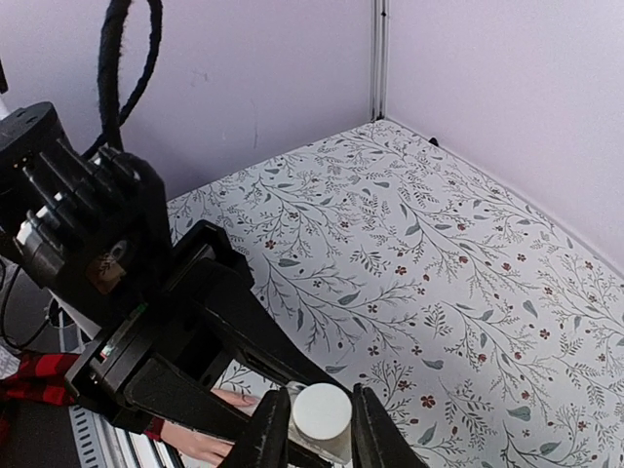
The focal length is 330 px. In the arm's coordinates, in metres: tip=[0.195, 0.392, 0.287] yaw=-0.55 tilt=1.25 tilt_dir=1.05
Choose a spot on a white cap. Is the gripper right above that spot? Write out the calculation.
White cap: pixel (322, 409)
Where the gripper would land: (317, 402)
Gap right in the image ≈ 0.002 m
Gap up in the image ≈ -0.007 m
Image right, in the arm's axes = (cos(yaw), sin(yaw)) = (cos(-0.55), sin(-0.55)) = (0.853, -0.523)
Image up, in the arm's axes = (-sin(yaw), cos(yaw)) = (0.523, 0.853)
Move = gap right × image right + gap up × image up = 0.002 × (0.853, -0.523) + (-0.007) × (0.523, 0.853) = (-0.002, -0.007) m
Goal = tip + move = (0.195, 0.392) + (-0.002, -0.007) = (0.193, 0.385) m
Length of the move = √((-0.002)² + (-0.007)²) = 0.007 m
Lined up (within 0.02 m)? 0.007 < 0.02, so yes
